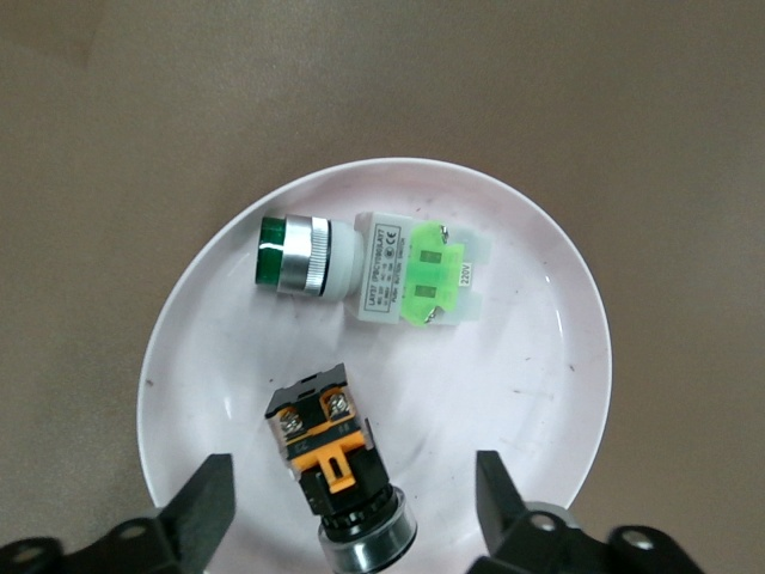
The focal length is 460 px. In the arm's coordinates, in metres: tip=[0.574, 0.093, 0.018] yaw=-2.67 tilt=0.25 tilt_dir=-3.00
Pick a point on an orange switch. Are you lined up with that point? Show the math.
Orange switch: at (341, 465)
Going straight down, the gripper lands at: (357, 467)
Offset right in the image ~ -0.007 m
Offset up in the image ~ 0.009 m
Image right, in the arm's axes = (cos(yaw), sin(yaw)) = (cos(-2.67), sin(-2.67)) = (-0.891, -0.454)
Image up, in the arm's axes = (-sin(yaw), cos(yaw)) = (0.454, -0.891)
Move = offset right * image right + offset up * image up = -0.007 * (-0.891, -0.454) + 0.009 * (0.454, -0.891) = (0.010, -0.005) m
New position = tip + move = (0.574, 0.093) + (0.010, -0.005) = (0.584, 0.088) m
Distance to move = sqrt(0.010**2 + (-0.005)**2) = 0.011 m
Lined up (within 0.02 m)? 0.011 < 0.02, so yes
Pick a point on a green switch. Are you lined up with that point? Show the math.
Green switch: at (365, 270)
Going straight down, the gripper lands at: (357, 467)
Offset right in the image ~ 0.005 m
Offset up in the image ~ 0.071 m
Image right, in the arm's axes = (cos(yaw), sin(yaw)) = (cos(-2.67), sin(-2.67)) = (-0.891, -0.454)
Image up, in the arm's axes = (-sin(yaw), cos(yaw)) = (0.454, -0.891)
Move = offset right * image right + offset up * image up = 0.005 * (-0.891, -0.454) + 0.071 * (0.454, -0.891) = (0.028, -0.066) m
New position = tip + move = (0.574, 0.093) + (0.028, -0.066) = (0.602, 0.027) m
Distance to move = sqrt(0.028**2 + (-0.066)**2) = 0.072 m
Lined up (within 0.02 m)? 0.072 >= 0.02, so no
